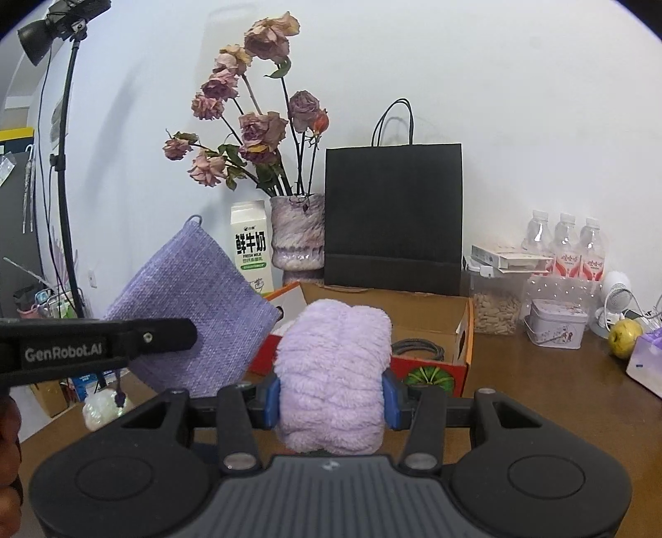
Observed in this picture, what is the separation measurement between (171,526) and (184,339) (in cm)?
14.3

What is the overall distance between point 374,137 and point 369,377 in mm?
597

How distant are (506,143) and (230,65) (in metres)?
0.54

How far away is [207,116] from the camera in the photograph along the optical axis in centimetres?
50.6

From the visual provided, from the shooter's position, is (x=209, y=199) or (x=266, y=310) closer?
(x=266, y=310)

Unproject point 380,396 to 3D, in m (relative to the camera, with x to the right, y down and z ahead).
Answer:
(0.017, 0.036, 0.108)

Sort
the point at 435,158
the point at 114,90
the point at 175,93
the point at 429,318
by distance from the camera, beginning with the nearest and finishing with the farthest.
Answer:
1. the point at 435,158
2. the point at 429,318
3. the point at 175,93
4. the point at 114,90

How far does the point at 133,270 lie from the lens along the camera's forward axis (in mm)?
1035

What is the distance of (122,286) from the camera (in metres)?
1.10

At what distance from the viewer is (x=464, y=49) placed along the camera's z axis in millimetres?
436

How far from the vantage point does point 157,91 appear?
0.75 metres

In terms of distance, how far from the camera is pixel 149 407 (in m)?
0.07

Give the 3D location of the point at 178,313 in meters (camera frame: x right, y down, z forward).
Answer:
(-0.092, 0.009, 0.168)

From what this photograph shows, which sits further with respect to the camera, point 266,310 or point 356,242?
point 356,242

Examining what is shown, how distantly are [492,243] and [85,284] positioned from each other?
181.3cm

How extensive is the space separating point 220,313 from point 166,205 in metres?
0.87

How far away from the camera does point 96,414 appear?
236 mm

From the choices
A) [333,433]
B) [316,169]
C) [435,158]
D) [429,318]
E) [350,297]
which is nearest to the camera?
[333,433]

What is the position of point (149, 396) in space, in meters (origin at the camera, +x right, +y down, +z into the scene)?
(-0.256, 0.137, 0.358)

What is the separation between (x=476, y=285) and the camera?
0.49 m

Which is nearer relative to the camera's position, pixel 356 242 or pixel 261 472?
pixel 261 472

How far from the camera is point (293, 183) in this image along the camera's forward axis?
2.021 ft

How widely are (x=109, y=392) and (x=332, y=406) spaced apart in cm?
30.2
